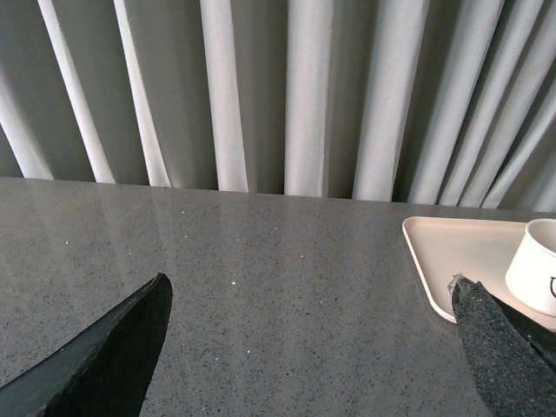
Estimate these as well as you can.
Operator: Is the fingertip distance to the mug shorter than 20 cm? Answer yes or no.
Robot: No.
